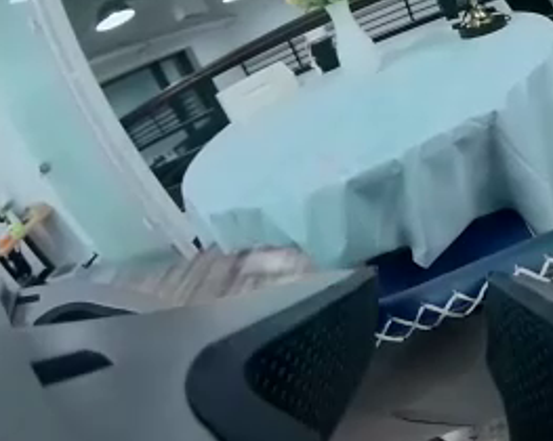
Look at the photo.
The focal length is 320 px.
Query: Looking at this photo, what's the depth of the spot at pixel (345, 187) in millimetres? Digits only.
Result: 383
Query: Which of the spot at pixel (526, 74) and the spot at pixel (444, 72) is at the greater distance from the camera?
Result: spot at pixel (444, 72)
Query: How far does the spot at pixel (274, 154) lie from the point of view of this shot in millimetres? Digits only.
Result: 577
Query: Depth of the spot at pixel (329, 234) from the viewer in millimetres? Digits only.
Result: 419
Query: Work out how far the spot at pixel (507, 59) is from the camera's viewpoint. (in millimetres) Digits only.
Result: 368
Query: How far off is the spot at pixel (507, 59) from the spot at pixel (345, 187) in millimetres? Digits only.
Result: 346
